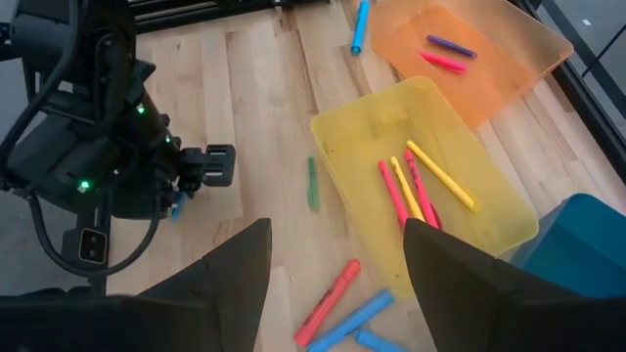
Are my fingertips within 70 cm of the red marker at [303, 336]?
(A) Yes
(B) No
A
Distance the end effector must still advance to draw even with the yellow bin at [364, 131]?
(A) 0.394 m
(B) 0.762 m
A
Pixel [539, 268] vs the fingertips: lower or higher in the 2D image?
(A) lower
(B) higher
A
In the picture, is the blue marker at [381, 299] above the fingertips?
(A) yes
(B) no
B
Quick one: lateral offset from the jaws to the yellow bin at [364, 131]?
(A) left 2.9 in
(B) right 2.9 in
B
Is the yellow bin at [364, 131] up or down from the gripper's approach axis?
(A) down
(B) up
A
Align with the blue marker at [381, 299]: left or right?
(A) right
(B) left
A
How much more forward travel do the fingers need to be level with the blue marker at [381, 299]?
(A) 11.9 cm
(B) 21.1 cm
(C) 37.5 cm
B
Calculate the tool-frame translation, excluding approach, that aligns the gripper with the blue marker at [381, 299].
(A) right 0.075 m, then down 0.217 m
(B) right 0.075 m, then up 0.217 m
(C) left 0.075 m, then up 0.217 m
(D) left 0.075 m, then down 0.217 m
A
